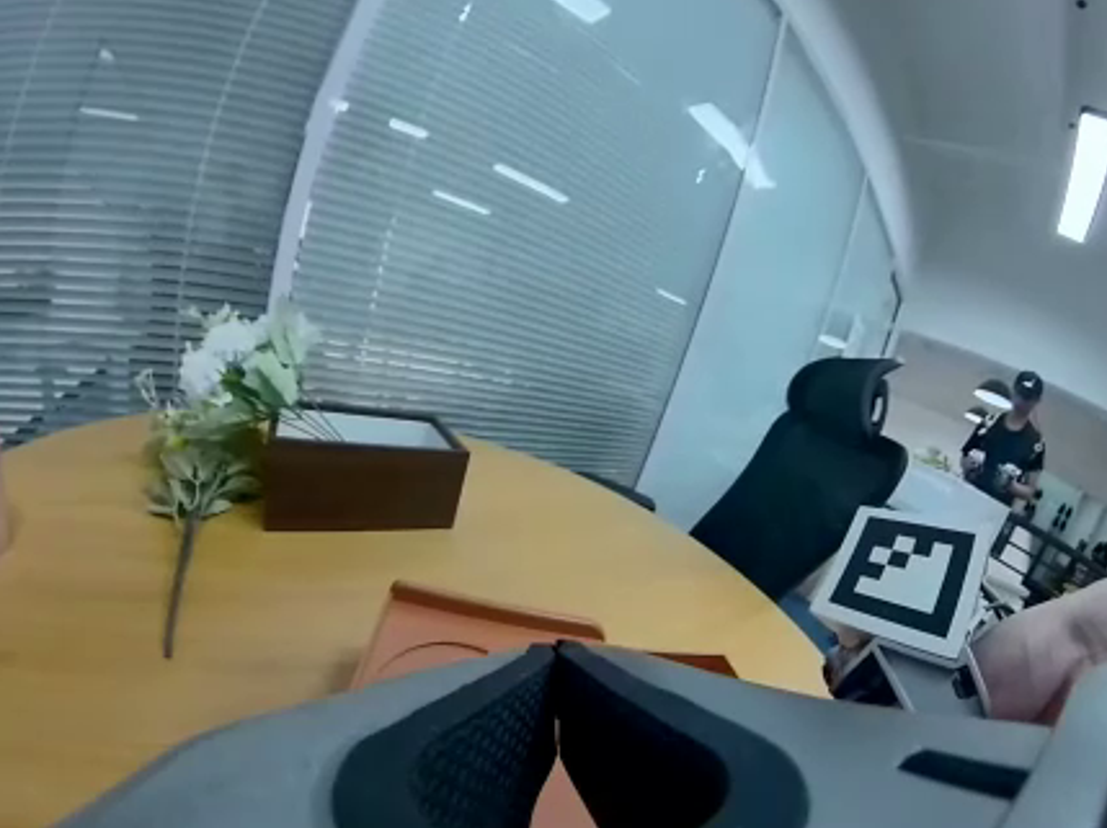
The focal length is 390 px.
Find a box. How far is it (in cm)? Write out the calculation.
Position in the image: (393, 473)
Edges: (264, 468), (465, 468)
Apparent size = 465 - 264 = 201 px
Actual size: about 19.6 cm
Distance from the camera = focal length * actual size / apparent size = 390 * 19.6 / 201 = 38.0 cm
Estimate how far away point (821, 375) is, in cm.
68.1
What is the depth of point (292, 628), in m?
0.243
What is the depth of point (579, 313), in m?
0.913
